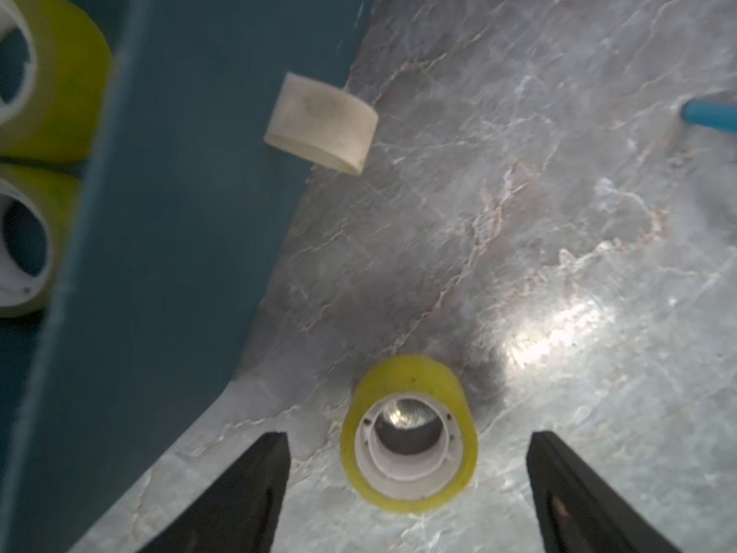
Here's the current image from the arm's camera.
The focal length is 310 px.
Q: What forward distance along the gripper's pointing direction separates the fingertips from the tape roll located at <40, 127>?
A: 3.6 centimetres
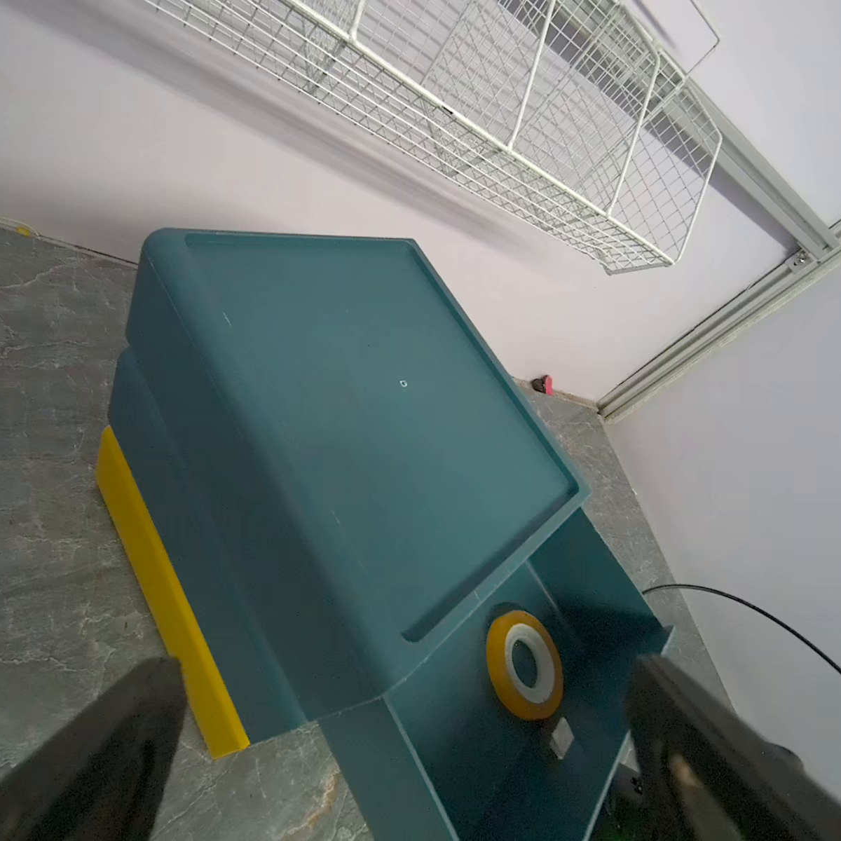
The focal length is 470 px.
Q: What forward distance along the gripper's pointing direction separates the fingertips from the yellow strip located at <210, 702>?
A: 11.4 centimetres
